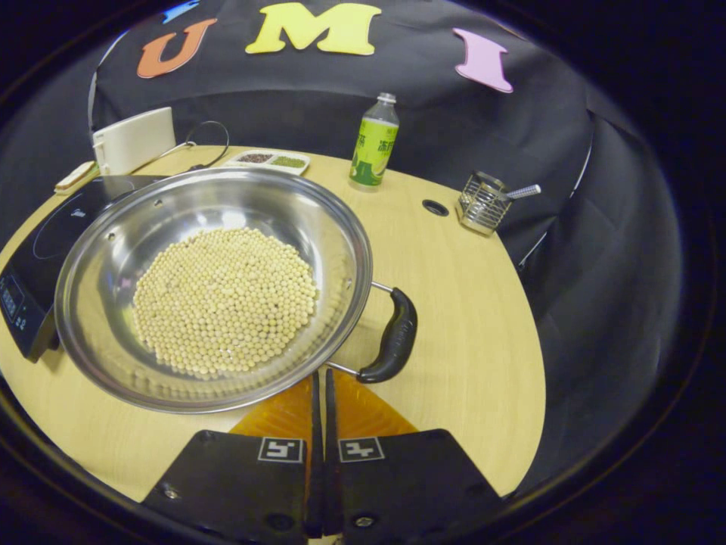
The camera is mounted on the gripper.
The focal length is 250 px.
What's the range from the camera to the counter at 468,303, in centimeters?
Looks like 27.9 centimeters.
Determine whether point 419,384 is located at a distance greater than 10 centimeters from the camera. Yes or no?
yes
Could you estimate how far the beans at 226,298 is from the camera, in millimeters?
The depth is 177 millimeters.
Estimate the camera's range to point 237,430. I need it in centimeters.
6.9 centimeters or so.
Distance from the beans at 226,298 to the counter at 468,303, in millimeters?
They're about 264 millimeters apart.
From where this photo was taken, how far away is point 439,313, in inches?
I'd say 10.1 inches.
